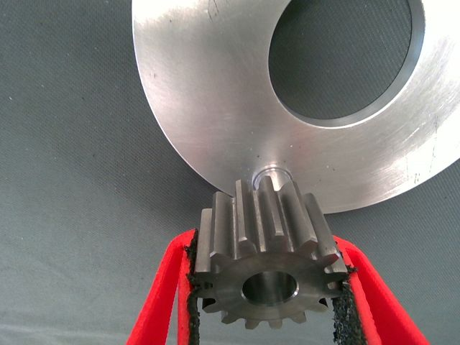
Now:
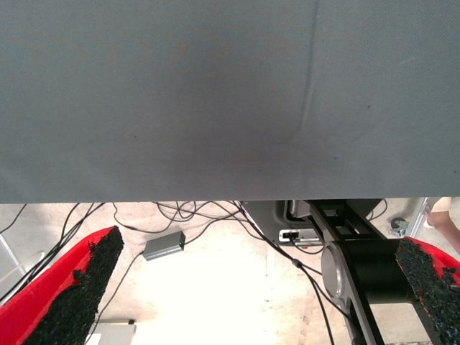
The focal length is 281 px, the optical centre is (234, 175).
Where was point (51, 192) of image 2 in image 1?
out of view
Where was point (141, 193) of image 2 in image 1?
out of view
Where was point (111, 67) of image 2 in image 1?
out of view
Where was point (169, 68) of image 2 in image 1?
out of view
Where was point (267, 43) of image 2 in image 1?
out of view
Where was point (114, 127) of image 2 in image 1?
out of view
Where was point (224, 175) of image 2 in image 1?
out of view
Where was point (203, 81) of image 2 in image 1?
out of view
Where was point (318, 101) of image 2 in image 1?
out of view
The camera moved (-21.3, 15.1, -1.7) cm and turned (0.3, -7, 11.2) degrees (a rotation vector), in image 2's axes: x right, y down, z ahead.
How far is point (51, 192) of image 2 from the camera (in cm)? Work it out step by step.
Match in image 1: out of view, so can't triangulate
Estimated depth ≈ 23.8 cm
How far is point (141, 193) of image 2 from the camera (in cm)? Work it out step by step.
Match in image 1: out of view, so can't triangulate
Estimated depth ≈ 24.1 cm
